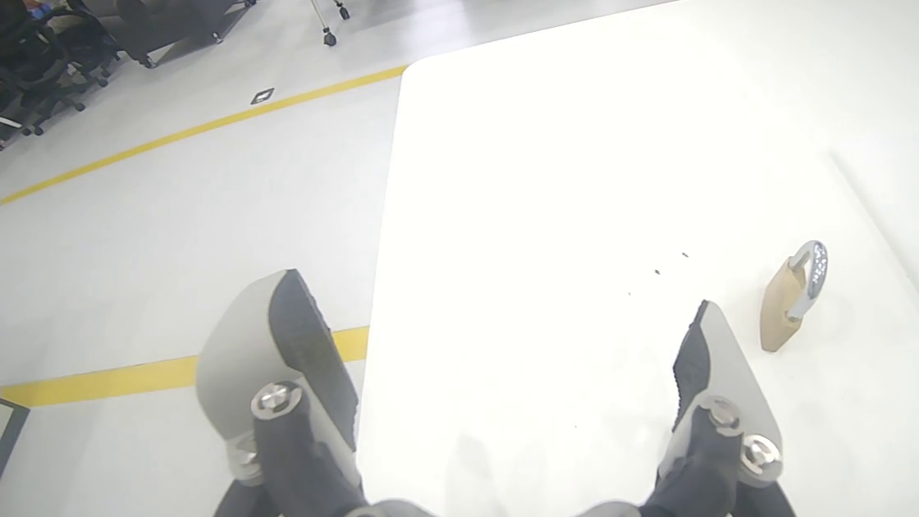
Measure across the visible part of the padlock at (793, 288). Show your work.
Physical size: about 6.5 cm
Opposite edges: (760, 344), (821, 243)
Apparent size = sqrt((821 - 760)^2 + (344 - 243)^2) = 118 px
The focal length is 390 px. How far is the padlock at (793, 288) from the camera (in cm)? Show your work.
Depth = focal length * physical size / apparent size = 390 * 6.5 / 118 = 21.5 cm
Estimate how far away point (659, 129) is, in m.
0.33
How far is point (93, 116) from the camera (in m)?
2.87
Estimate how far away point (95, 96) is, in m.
3.16
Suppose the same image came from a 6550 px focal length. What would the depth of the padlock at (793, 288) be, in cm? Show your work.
Depth = focal length * physical size / apparent size = 6550 * 6.5 / 118 = 360.8 cm
